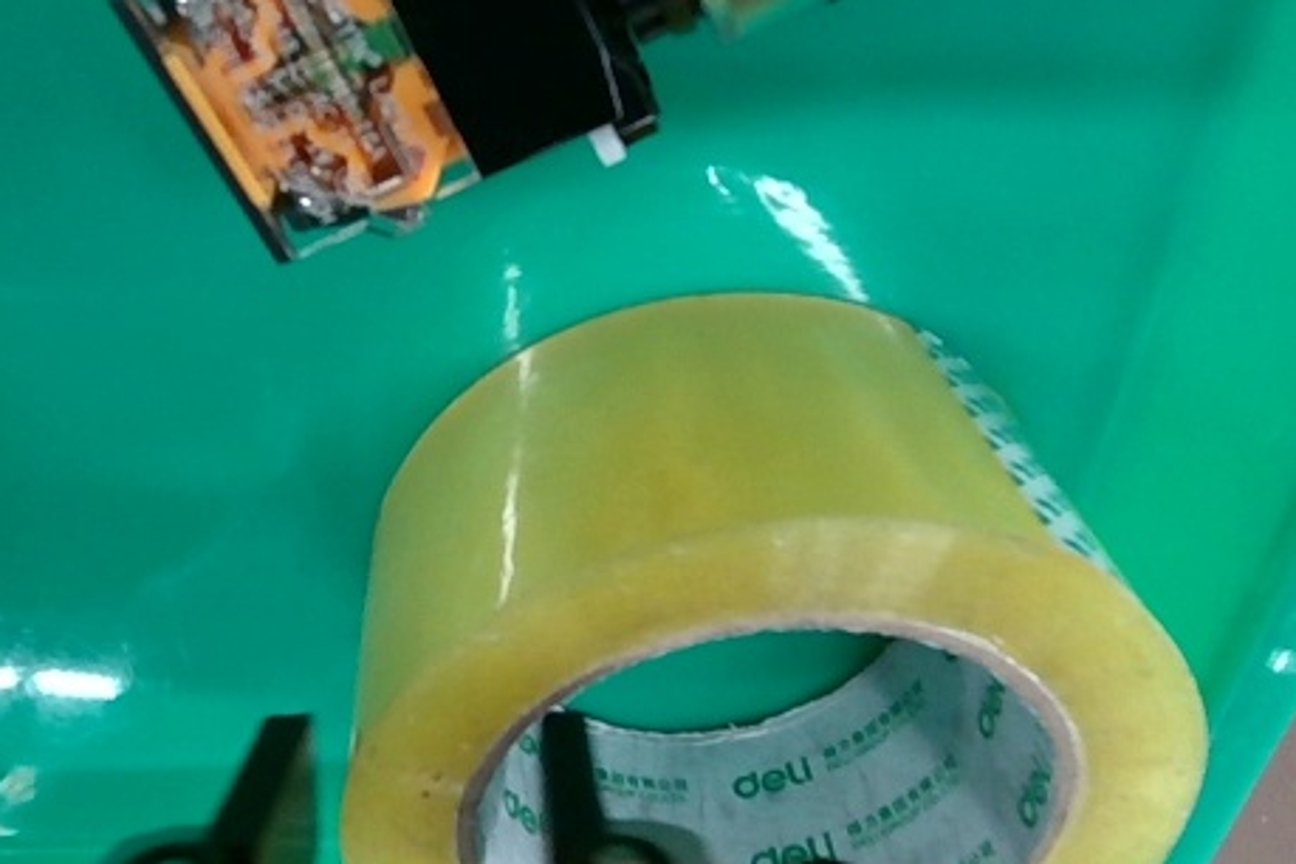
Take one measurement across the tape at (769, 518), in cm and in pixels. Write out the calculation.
Physical size ≈ 9.5 cm
Edge pixels: (360, 675), (1151, 614)
Size in the image = √((1151 − 360)² + (675 − 614)²) = 793 px
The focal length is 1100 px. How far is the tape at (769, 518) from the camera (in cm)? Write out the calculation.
Distance from the camera = focal length × physical size / size in the image = 1100 × 9.5 / 793 = 13.2 cm
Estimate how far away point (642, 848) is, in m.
0.119
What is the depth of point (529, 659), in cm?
12.6
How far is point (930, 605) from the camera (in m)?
0.122
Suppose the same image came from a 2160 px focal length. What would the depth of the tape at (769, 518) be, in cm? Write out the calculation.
Distance from the camera = focal length × physical size / size in the image = 2160 × 9.5 / 793 = 25.9 cm
